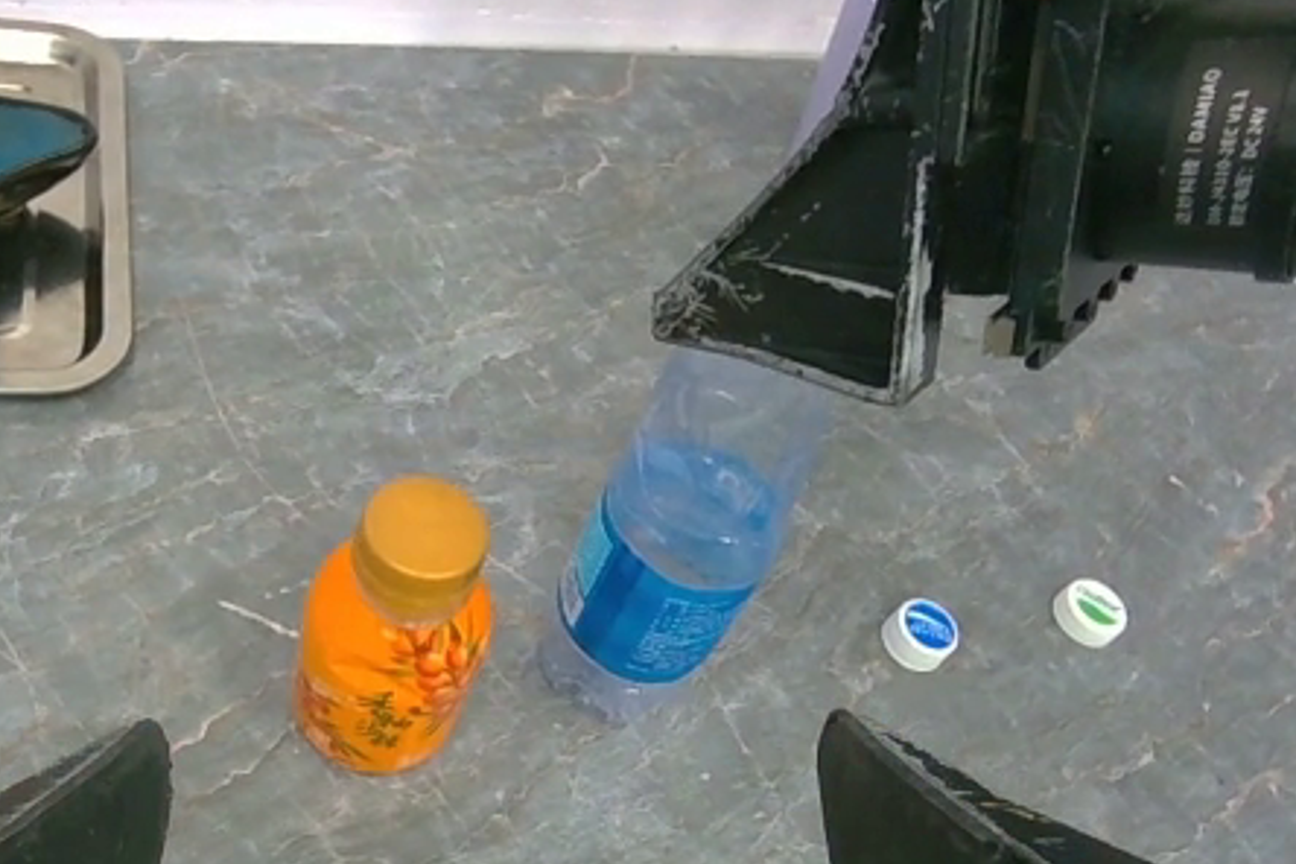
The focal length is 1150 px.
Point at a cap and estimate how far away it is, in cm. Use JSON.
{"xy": [421, 541], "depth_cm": 34.3}
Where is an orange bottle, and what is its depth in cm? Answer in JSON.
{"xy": [404, 614], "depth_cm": 35.0}
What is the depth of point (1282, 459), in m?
0.662
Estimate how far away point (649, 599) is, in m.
0.382
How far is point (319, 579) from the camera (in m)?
0.377
